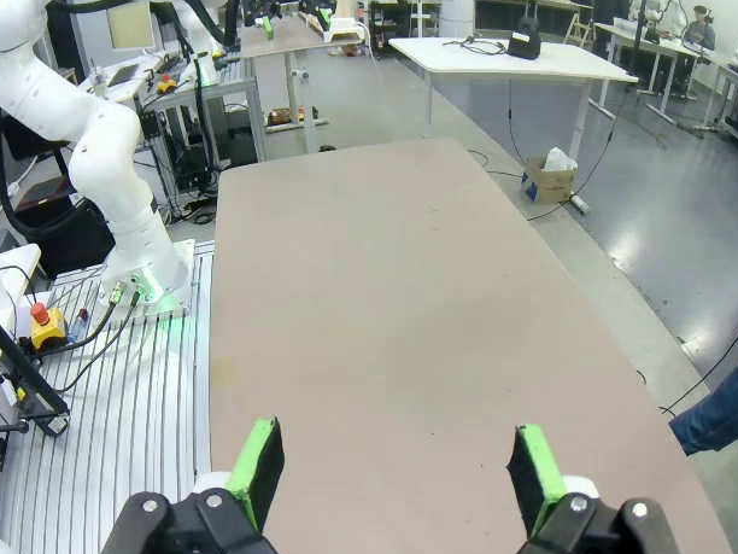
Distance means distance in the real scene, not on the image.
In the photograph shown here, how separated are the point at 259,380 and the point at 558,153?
2.345 m

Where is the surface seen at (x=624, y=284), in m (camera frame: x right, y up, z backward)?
(1.299, -0.027, -1.936)

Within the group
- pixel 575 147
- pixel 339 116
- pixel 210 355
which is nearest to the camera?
pixel 210 355

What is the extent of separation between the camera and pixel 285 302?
675 mm

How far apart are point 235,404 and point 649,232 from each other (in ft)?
8.479

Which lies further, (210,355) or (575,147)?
(575,147)

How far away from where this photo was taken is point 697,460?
4.038 feet

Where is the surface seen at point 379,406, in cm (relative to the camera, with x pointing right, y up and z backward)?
(1.3, -16.4, -53.3)

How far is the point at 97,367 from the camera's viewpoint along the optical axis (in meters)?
0.747

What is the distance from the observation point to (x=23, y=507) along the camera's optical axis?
51.2cm

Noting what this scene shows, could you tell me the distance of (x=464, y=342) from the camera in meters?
0.602

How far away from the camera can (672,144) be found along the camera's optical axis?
10.558 ft

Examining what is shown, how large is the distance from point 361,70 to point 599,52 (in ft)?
8.755

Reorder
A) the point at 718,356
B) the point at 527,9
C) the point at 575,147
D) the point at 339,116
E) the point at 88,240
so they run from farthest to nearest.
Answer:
1. the point at 527,9
2. the point at 339,116
3. the point at 575,147
4. the point at 88,240
5. the point at 718,356

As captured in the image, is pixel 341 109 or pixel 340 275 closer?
pixel 340 275

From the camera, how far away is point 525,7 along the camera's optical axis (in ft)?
17.383

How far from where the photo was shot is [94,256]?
2062 millimetres

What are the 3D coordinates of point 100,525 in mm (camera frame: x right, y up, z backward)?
(-435, -397, -518)

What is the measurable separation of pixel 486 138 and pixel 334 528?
3182 mm

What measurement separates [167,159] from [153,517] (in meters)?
2.544

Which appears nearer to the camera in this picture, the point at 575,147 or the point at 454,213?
the point at 454,213

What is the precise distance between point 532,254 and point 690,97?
19.770 feet

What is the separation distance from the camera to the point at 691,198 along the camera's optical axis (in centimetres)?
253.1
